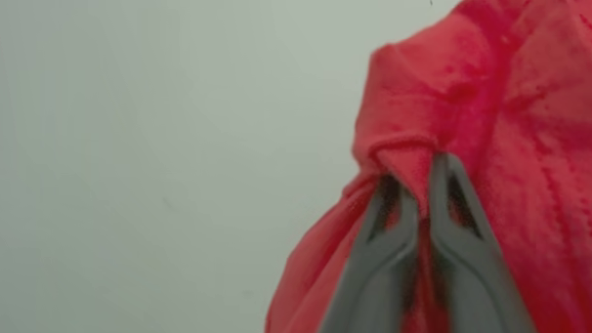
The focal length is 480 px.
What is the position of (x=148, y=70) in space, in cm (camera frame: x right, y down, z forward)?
(-17.5, -11.9, 62.9)

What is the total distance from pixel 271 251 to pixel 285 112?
0.740 feet

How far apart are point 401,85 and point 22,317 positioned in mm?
726

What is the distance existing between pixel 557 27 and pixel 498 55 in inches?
0.67

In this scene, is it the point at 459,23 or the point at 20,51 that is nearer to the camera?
the point at 459,23

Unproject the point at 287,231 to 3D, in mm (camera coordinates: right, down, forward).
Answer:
(-9, 102, 775)

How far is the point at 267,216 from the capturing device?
2.481ft

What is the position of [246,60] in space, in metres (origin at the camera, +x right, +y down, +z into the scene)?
(-0.063, -0.143, 0.658)

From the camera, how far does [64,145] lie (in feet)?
2.09

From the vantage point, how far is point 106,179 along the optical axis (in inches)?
26.24

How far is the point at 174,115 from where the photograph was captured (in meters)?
0.66

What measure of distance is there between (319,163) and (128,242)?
0.28 meters

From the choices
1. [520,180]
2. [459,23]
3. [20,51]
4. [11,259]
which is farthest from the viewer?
[11,259]

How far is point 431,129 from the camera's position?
0.11m

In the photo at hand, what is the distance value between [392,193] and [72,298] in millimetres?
706

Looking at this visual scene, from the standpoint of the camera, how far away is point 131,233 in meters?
0.70

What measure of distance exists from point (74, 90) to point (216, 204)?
0.23 meters

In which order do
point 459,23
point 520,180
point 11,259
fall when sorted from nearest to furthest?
point 520,180, point 459,23, point 11,259

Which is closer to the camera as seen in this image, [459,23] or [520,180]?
[520,180]

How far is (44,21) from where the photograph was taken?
580 millimetres

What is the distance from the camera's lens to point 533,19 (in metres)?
0.10

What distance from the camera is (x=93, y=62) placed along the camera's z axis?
60.8cm

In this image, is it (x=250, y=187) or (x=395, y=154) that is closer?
(x=395, y=154)
